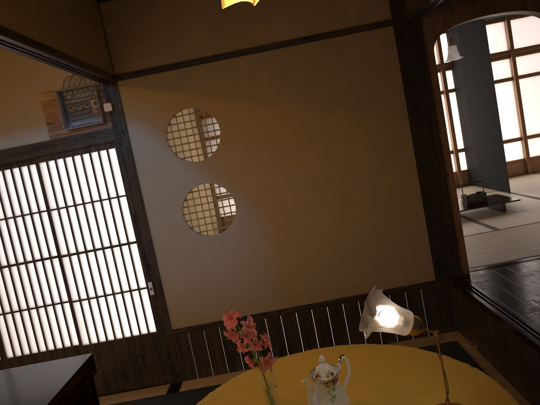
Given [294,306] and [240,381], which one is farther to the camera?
[294,306]

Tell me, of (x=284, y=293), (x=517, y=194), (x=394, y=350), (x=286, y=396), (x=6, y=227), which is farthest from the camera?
(x=517, y=194)

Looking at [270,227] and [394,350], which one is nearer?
[394,350]

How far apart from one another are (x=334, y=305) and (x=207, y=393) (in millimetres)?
1180

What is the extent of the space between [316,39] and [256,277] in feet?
6.21

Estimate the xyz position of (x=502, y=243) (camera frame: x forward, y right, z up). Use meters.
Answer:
(4.32, 2.15, -0.50)

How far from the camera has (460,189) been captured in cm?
761

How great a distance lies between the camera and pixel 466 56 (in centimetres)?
706

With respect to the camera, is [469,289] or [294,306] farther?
[294,306]

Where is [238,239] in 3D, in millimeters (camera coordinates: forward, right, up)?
(3689, -248, -400)

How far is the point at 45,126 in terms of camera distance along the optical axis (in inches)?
142

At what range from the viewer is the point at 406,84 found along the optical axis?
3560 millimetres

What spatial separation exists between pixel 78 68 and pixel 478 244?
3727 millimetres

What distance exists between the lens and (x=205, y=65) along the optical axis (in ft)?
11.7

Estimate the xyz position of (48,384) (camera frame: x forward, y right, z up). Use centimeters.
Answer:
(188, -89, -78)

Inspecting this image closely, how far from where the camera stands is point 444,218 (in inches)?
144

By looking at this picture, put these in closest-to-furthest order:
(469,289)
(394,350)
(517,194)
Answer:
(394,350) → (469,289) → (517,194)

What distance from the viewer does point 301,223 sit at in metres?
3.67

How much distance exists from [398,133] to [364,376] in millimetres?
2109

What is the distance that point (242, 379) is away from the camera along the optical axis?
7.14ft

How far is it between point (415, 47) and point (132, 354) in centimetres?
330

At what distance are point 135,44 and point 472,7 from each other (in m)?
2.56

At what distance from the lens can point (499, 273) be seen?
3571 mm
